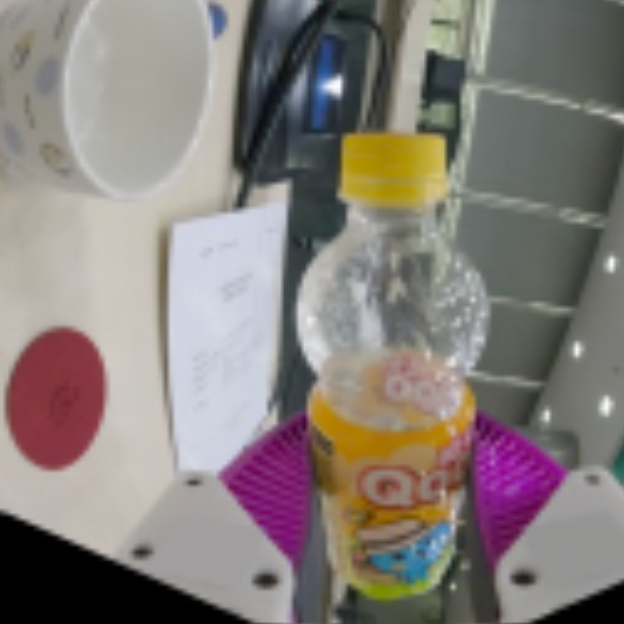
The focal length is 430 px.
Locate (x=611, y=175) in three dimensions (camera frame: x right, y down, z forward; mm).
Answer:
(3522, -1540, 4054)

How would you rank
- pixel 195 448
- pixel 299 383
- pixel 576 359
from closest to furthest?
pixel 195 448 → pixel 299 383 → pixel 576 359

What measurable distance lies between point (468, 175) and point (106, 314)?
16.743ft

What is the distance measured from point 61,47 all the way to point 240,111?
27.5 cm

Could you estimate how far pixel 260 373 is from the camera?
0.54 meters

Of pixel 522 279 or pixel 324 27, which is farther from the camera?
pixel 522 279

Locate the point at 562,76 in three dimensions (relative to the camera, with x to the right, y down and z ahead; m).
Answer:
(2.687, -2.549, 3.653)

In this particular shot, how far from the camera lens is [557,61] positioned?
11.746 feet

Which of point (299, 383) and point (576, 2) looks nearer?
point (299, 383)

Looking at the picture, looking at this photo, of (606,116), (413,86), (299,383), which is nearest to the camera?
(413,86)

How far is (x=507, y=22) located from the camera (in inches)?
139.33

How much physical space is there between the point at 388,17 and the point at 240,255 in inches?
50.16

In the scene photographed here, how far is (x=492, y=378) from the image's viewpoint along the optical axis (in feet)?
20.37

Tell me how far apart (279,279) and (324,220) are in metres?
1.41

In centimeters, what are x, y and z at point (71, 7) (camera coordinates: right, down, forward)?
(-8.5, -9.1, 9.6)

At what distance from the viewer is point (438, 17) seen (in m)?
3.81

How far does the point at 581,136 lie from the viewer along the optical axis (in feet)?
12.95

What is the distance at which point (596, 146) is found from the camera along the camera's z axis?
393.7 cm

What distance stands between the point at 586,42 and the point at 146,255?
16.900ft

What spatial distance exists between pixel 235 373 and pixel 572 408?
5.43 metres

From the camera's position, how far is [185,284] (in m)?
0.34

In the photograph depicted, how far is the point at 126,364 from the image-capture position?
29.4 cm

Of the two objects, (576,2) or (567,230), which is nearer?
(576,2)
